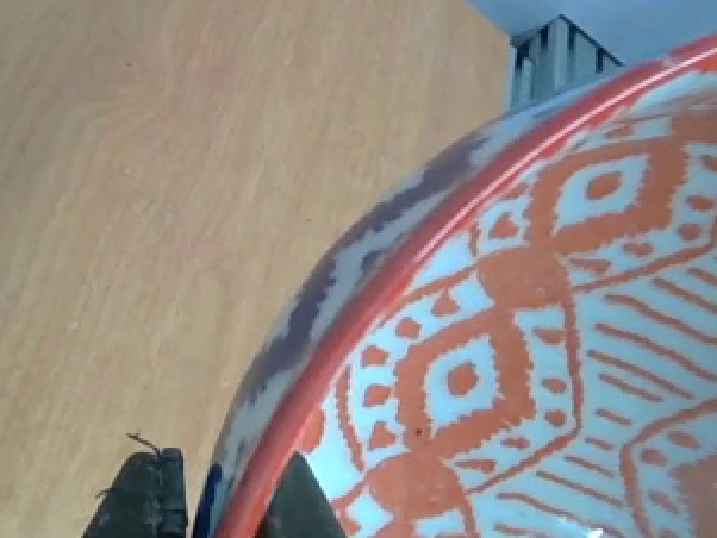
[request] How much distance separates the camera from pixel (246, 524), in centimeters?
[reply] 7.5 centimeters
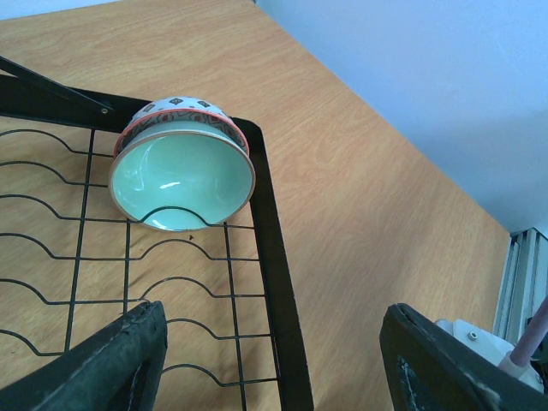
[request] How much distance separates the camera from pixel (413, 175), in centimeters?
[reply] 55.8 centimeters
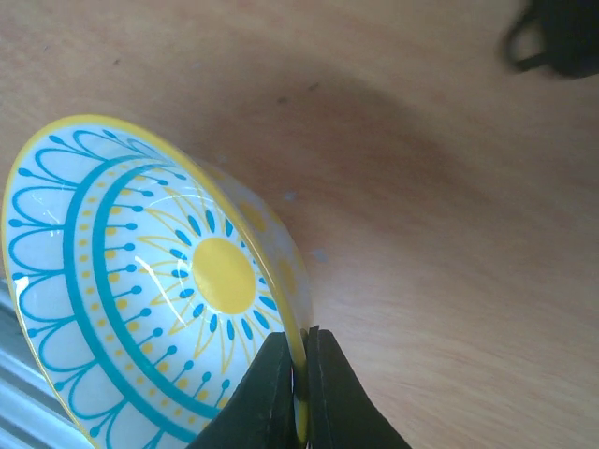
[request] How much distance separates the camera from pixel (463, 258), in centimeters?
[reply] 15.5 centimeters
